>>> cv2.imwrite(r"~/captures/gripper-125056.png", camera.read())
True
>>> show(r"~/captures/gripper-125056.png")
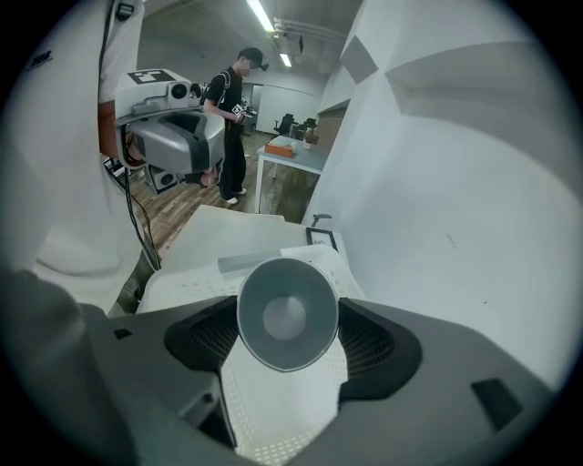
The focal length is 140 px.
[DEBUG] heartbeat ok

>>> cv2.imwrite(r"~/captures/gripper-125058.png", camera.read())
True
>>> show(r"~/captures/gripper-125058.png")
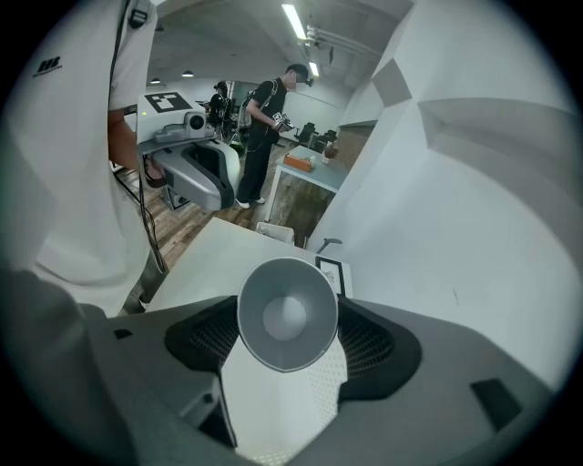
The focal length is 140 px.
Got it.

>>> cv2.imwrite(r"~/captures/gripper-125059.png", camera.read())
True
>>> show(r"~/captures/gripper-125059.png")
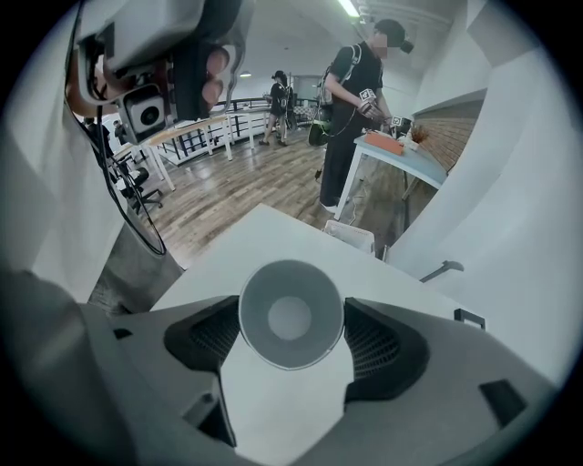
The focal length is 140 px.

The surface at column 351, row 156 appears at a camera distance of 39.9 inches.
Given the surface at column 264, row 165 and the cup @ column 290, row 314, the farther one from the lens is the surface at column 264, row 165.
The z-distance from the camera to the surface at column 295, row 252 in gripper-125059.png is 8.3 inches.
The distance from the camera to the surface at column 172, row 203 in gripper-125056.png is 55.5 inches.
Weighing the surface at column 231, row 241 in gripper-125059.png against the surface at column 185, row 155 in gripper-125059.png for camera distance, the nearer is the surface at column 231, row 241 in gripper-125059.png.
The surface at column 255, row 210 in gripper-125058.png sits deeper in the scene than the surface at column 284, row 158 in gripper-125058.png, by 25.9 inches.
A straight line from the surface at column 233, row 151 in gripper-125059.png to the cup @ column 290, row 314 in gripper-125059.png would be 115.7 inches long.
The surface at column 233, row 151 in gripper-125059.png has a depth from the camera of 91.8 inches.
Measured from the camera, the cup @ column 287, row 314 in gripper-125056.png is 3.8 inches away.
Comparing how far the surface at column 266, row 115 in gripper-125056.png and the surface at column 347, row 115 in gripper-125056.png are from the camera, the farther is the surface at column 266, row 115 in gripper-125056.png.
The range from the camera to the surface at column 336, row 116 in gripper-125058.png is 156.3 inches.
